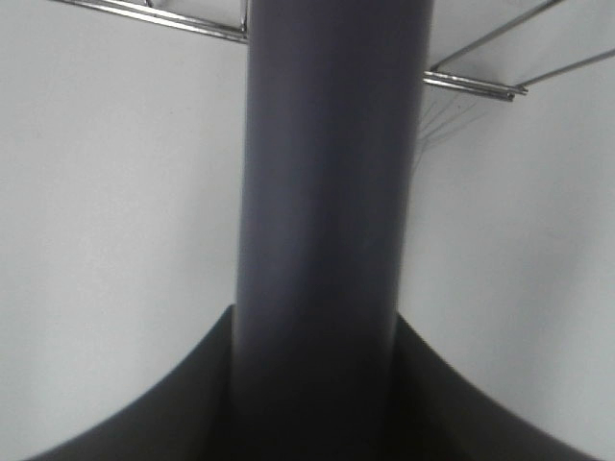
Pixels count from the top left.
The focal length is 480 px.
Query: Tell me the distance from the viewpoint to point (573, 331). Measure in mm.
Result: approx. 219 millimetres
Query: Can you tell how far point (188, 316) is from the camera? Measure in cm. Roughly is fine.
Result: approx. 20 centimetres
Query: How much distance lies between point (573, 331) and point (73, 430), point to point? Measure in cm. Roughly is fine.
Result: approx. 22 centimetres
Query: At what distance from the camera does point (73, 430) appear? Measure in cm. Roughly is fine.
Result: approx. 20 centimetres
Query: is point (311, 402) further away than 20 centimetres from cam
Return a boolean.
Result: false
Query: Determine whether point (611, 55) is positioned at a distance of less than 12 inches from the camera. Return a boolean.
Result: true
